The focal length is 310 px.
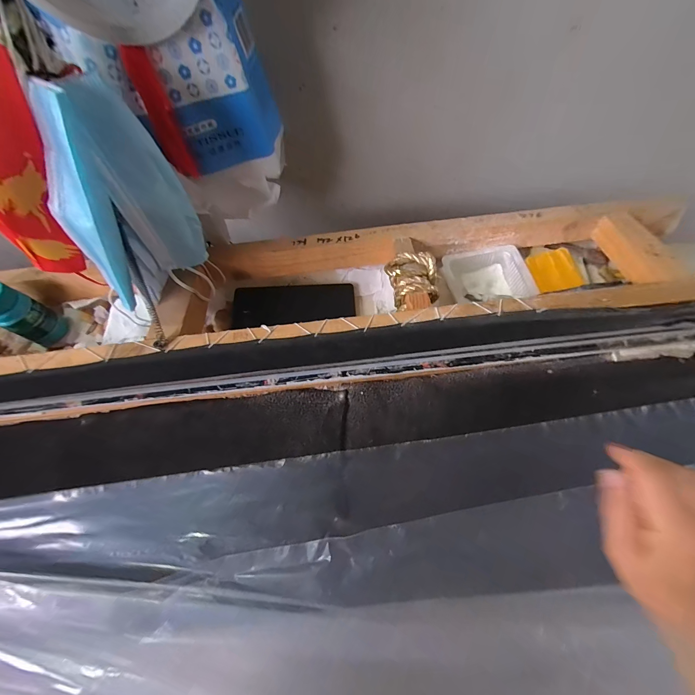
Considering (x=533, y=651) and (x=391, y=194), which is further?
(x=391, y=194)

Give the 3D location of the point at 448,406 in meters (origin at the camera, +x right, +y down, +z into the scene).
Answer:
(0.115, 0.068, 0.358)

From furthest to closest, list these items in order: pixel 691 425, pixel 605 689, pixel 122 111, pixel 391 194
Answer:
pixel 391 194
pixel 691 425
pixel 605 689
pixel 122 111

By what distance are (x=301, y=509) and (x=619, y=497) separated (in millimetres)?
284

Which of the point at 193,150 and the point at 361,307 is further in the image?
the point at 361,307

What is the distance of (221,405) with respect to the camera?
14.62 inches

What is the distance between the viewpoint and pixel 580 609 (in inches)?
11.63

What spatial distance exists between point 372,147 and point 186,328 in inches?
15.55

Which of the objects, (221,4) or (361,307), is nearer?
(221,4)

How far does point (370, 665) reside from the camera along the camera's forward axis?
0.282 meters

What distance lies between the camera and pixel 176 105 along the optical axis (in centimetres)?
28.8

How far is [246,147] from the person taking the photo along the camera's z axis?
33.1 centimetres

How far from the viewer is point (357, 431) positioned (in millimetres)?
352

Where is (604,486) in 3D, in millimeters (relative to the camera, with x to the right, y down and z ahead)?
(221, 120, 268)

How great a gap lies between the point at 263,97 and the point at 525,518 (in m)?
0.501

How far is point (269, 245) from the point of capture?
1.354ft

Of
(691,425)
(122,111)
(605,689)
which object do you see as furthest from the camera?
(691,425)

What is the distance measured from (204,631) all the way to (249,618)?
0.042 meters

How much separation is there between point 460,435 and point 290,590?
8.92 inches

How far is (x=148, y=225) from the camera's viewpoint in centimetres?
29.2

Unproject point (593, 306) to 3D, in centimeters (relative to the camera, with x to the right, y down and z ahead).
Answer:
(24.3, -4.0, 30.7)

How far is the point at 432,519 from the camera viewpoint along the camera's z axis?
315 millimetres

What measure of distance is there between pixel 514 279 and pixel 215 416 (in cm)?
41.5
